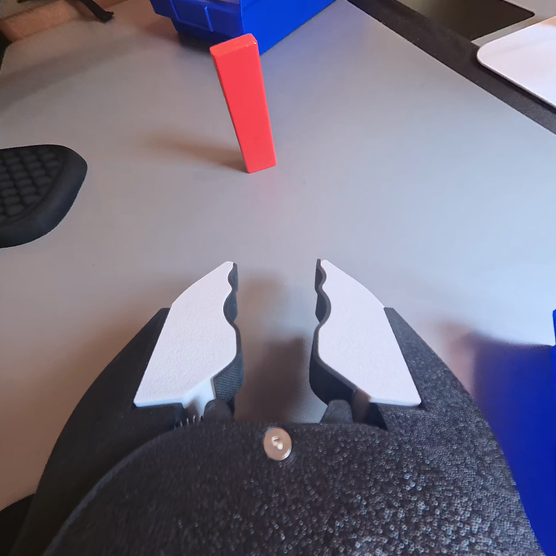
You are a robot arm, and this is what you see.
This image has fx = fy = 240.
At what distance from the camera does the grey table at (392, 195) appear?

19.6 cm

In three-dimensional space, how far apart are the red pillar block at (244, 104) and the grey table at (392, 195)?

13.5 cm

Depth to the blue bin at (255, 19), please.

27.9 cm

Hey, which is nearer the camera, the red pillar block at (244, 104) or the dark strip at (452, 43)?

the red pillar block

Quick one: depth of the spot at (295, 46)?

31.6 cm

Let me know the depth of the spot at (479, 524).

3.9 cm

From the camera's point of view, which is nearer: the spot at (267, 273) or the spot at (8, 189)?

the spot at (267, 273)

